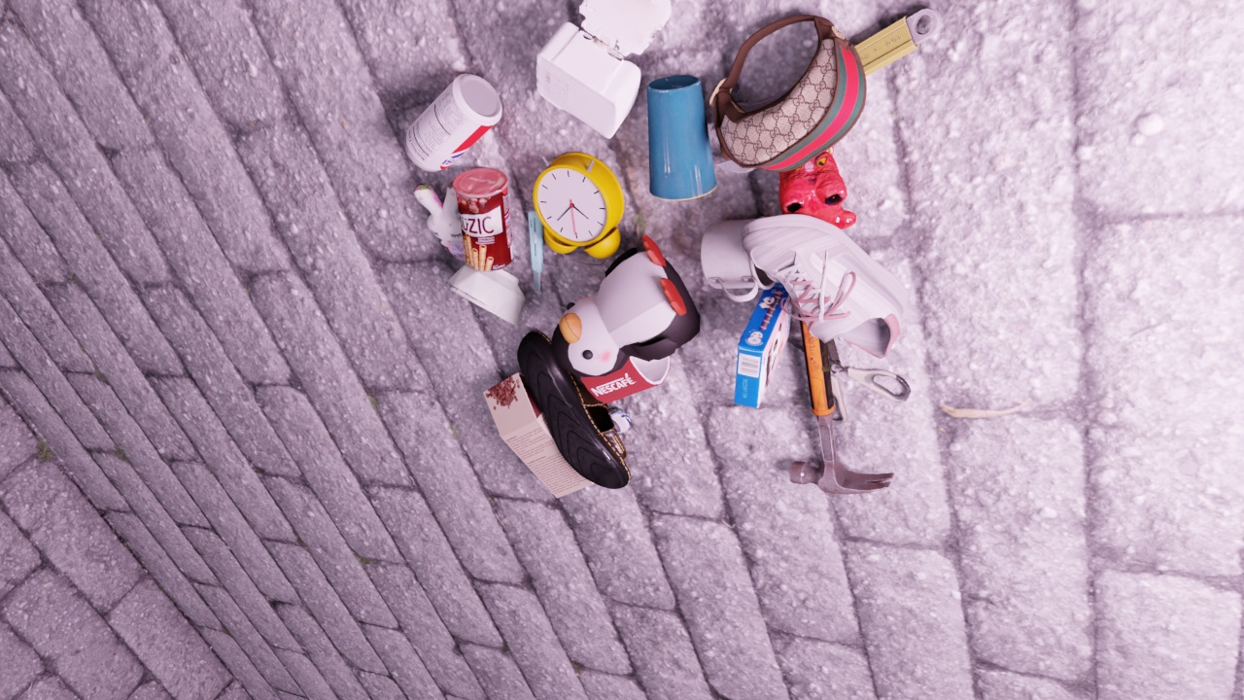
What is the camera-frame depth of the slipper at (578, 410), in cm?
133.1
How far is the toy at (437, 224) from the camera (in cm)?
124.6
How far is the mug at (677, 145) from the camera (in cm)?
99.4
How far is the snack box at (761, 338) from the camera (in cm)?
105.7
